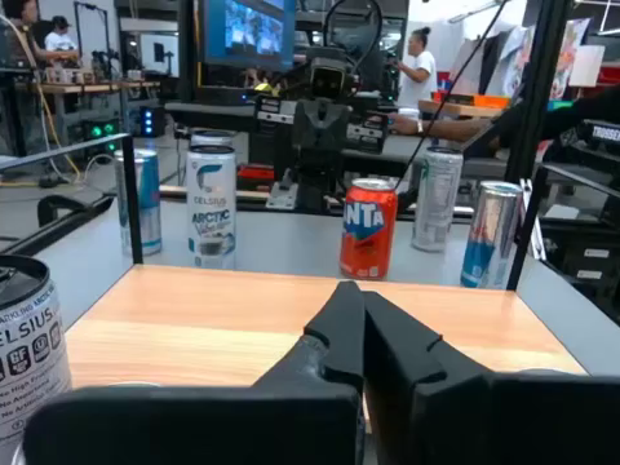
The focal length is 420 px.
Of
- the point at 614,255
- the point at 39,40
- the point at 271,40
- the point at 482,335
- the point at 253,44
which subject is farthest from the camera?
the point at 39,40

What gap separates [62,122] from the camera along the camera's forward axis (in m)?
4.601

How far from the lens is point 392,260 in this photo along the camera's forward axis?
0.609m

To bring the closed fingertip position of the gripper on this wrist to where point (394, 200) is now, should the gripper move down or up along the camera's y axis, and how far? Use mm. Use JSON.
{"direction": "up", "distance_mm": 59}

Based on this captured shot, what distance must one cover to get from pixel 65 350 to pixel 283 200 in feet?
2.085

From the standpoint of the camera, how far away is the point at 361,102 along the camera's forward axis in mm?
579

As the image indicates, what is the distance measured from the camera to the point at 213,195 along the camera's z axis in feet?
1.602

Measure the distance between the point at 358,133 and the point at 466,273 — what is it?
242 mm

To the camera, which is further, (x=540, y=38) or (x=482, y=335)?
(x=540, y=38)

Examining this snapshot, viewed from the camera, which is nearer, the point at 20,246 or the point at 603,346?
the point at 603,346

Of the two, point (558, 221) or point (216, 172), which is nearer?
point (216, 172)

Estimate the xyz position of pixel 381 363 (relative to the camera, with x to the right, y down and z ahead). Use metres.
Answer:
(0.014, 0.025, 0.078)

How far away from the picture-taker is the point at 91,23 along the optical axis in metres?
4.502

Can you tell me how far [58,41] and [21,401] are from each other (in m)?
5.302

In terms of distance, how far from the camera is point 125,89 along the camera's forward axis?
4894 mm

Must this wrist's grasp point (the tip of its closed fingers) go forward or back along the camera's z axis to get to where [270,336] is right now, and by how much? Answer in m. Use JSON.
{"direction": "forward", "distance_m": 0.224}

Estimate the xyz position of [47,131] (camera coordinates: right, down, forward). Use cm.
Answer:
(-285.0, -109.8, 456.7)

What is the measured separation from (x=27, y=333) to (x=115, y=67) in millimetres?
5350

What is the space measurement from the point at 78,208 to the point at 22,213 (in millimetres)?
3102

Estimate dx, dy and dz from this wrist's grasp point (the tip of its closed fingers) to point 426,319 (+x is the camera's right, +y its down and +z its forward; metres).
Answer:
(0.092, 0.058, 0.261)

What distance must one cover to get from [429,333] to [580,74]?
394.6 centimetres

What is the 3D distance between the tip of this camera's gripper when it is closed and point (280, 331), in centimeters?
24.1

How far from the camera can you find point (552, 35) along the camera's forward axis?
2.176ft

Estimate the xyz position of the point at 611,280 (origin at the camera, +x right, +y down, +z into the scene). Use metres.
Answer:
(0.591, 0.095, 0.799)

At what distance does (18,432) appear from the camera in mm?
165

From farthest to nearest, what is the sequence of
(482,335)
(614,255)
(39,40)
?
(39,40)
(614,255)
(482,335)

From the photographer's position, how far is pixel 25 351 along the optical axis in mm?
161
